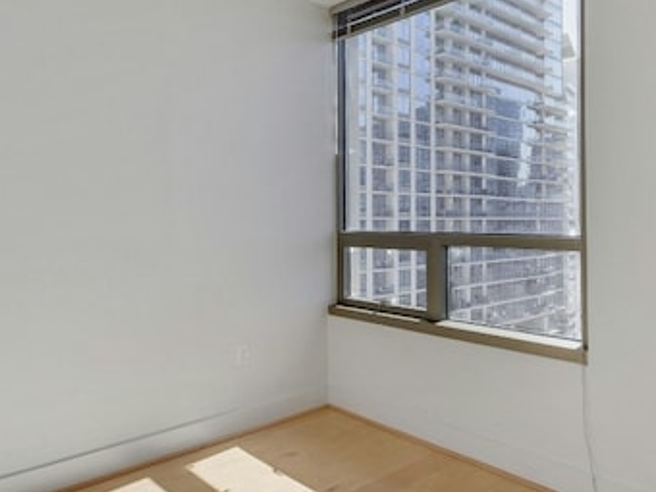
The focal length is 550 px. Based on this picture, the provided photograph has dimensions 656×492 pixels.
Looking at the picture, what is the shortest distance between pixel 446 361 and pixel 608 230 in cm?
96

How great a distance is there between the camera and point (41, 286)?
2187 mm

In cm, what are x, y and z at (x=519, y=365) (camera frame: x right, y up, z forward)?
(82, -52, 258)

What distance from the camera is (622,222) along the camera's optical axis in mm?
2276

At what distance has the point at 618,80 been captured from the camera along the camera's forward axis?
226 centimetres

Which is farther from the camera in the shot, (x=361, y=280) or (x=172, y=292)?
(x=361, y=280)

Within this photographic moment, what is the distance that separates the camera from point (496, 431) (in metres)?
2.66

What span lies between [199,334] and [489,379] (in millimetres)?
1390

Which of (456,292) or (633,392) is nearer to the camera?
(633,392)

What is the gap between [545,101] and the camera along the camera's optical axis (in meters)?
2.56

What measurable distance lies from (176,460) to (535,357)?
1.70 metres

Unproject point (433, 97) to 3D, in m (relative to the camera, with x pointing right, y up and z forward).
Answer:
(0.53, 0.78, 2.95)

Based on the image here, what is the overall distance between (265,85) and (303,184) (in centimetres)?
60

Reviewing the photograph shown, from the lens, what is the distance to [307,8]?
3.20 metres

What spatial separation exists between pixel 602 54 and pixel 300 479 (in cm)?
215

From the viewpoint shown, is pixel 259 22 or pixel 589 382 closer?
pixel 589 382

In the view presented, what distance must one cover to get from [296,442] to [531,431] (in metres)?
1.11

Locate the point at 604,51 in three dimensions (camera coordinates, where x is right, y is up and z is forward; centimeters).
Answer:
(106, 76, 229)

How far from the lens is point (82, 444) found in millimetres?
2336

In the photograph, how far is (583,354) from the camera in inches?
94.3

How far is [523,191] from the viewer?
265 centimetres
